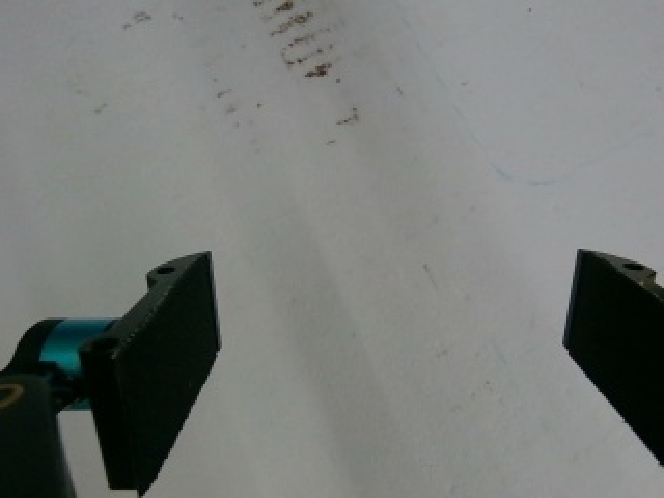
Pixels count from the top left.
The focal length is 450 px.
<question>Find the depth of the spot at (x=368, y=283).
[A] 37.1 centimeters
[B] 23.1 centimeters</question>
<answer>[B]</answer>
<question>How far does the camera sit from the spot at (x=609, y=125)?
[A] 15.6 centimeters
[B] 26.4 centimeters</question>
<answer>[B]</answer>
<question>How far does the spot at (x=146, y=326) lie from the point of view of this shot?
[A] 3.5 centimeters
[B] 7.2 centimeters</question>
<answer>[B]</answer>
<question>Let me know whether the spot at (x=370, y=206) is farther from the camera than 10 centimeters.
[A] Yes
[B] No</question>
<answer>[A]</answer>
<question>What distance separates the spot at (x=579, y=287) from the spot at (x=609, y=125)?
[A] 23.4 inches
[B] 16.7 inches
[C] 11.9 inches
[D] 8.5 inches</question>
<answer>[D]</answer>
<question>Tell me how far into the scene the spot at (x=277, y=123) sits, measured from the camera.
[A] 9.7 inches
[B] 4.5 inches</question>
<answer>[A]</answer>
